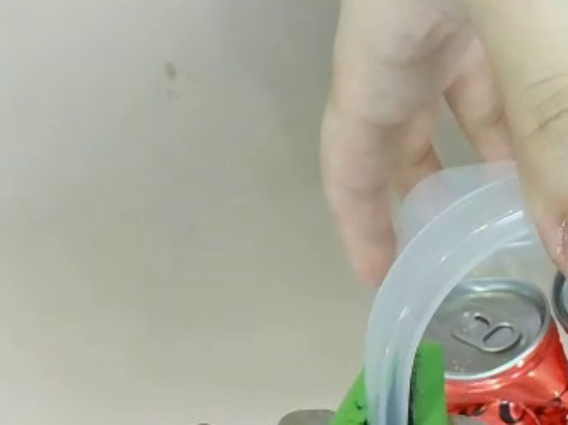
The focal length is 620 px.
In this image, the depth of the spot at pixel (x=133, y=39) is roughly 33 cm.
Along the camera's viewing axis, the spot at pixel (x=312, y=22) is 32 cm out.
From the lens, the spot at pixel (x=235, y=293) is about 37 cm away.
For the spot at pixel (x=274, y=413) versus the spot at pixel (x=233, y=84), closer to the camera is the spot at pixel (x=233, y=84).
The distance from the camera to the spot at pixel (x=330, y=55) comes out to 32 cm.
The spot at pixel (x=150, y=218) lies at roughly 36 cm from the camera.
